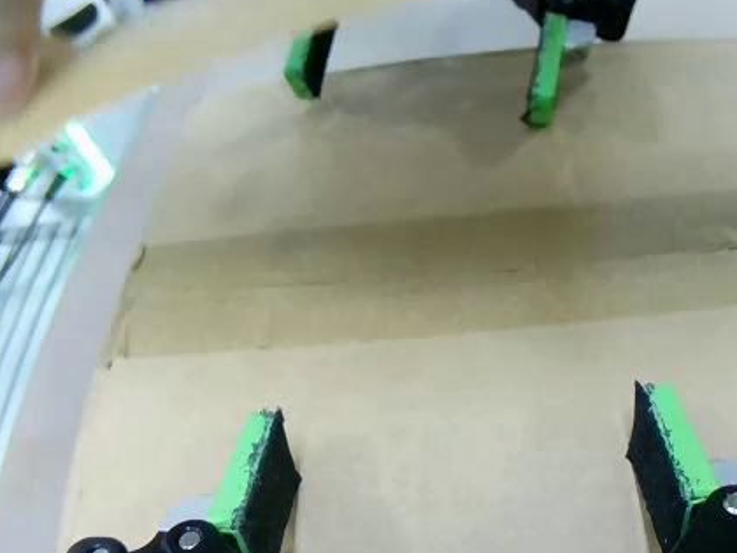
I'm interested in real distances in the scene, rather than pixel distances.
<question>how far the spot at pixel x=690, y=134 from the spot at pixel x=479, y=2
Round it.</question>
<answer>14 inches</answer>
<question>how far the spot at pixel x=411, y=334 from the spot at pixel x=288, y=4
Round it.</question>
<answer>4 inches</answer>
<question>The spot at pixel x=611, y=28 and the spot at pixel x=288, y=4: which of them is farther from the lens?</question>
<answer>The spot at pixel x=611, y=28</answer>
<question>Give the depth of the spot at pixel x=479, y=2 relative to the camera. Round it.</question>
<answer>20 inches</answer>
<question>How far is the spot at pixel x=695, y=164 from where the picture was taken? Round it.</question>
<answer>8 inches</answer>
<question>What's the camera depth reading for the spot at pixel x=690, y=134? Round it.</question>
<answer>8 inches</answer>
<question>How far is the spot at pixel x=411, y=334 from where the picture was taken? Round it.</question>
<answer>7 inches</answer>
